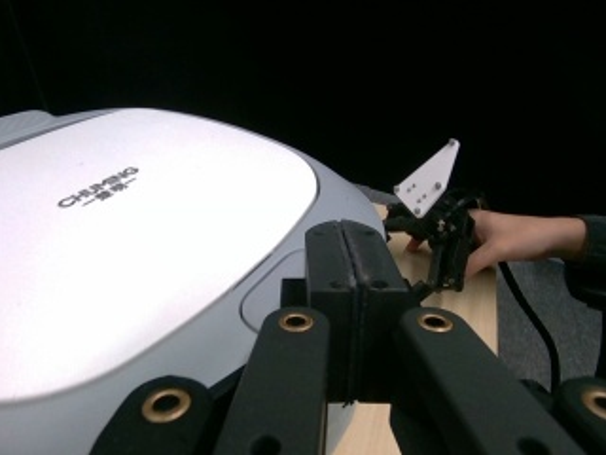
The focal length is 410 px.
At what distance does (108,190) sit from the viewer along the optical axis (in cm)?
17.6

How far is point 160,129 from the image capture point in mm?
225

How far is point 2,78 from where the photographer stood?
925 millimetres

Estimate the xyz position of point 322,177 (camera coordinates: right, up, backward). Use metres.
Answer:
(0.010, 0.024, -0.199)

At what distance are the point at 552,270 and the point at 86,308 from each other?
177.9cm

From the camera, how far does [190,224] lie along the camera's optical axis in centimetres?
16.1

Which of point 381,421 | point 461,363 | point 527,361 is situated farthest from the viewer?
point 527,361

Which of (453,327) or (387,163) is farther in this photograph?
(387,163)

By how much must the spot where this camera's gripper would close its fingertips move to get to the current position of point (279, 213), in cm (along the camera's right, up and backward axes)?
(-1.9, 1.3, -5.8)

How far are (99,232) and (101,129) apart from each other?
0.304ft

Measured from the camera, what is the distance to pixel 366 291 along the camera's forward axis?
82mm

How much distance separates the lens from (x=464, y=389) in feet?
0.18

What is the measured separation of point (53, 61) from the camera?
90.3 cm

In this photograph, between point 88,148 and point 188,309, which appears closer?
point 188,309

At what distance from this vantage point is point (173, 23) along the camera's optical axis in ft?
2.52

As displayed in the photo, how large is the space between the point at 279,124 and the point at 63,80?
0.53 metres

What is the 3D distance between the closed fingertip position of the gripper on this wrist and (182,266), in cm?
5.9

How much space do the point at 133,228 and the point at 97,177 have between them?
0.148ft

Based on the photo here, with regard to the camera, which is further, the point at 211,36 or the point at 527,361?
the point at 527,361

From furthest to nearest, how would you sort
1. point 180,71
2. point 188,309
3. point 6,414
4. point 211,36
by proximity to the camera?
point 180,71 > point 211,36 > point 188,309 > point 6,414

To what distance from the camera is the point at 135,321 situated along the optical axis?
0.404ft

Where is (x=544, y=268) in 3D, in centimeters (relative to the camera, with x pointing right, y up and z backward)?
(93.2, -15.7, -157.7)

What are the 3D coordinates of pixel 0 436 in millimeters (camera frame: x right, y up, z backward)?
(-73, -50, -98)

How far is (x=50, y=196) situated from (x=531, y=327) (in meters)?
1.50

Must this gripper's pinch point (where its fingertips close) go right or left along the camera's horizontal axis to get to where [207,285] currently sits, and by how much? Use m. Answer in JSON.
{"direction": "left", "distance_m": 0.041}

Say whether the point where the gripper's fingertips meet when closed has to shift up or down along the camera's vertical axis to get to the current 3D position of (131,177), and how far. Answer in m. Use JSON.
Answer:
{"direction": "up", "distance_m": 0.030}

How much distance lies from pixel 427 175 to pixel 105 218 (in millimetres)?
351
